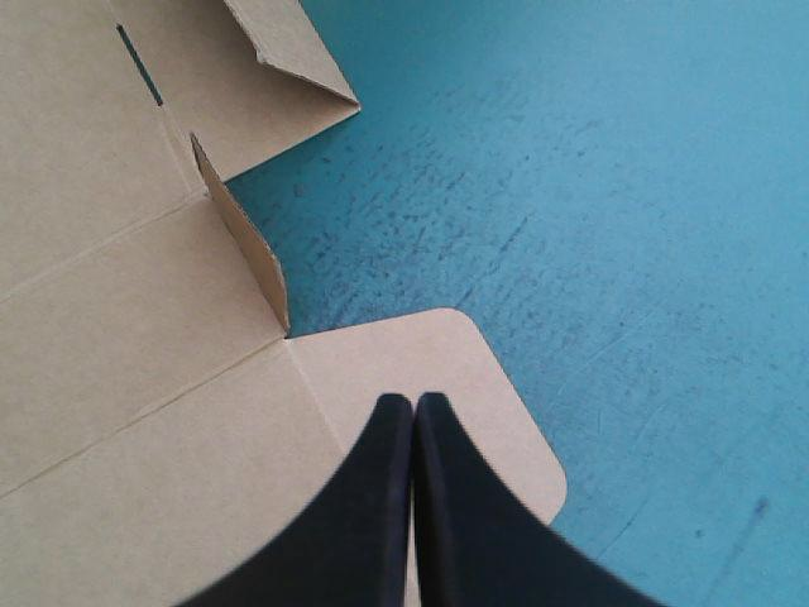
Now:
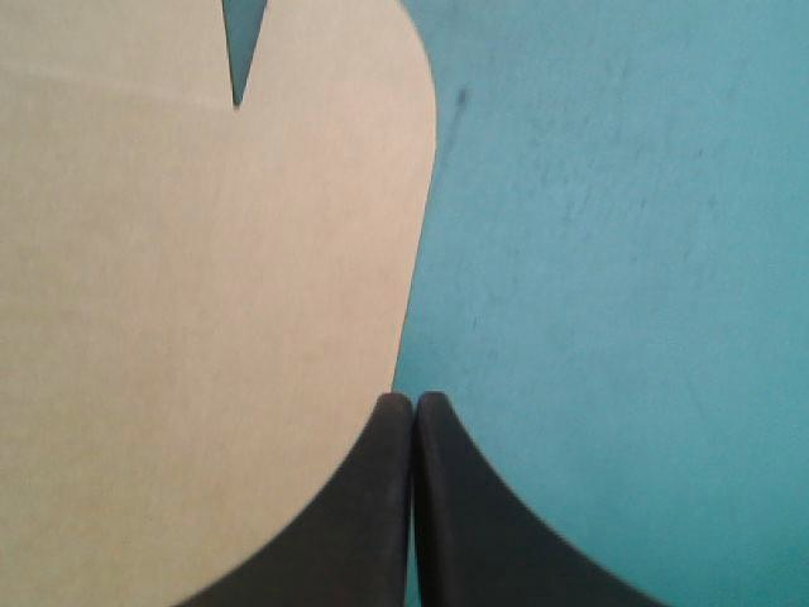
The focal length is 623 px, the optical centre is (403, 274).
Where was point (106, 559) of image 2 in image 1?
out of view
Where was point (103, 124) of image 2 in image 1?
hidden
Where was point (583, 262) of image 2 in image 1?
out of view
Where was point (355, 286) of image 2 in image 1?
out of view
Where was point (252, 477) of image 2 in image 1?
out of view
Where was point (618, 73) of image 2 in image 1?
out of view
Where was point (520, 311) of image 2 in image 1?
out of view
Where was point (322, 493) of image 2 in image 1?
on the gripper
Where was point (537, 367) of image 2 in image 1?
out of view
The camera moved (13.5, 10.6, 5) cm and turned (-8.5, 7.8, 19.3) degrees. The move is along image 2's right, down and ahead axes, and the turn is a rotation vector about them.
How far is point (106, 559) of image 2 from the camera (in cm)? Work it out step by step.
Match in image 1: out of view, so can't triangulate
Depth by eye: about 28.4 cm
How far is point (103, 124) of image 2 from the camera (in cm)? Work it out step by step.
Match in image 1: hidden, so can't triangulate
Depth by eye: about 30.4 cm
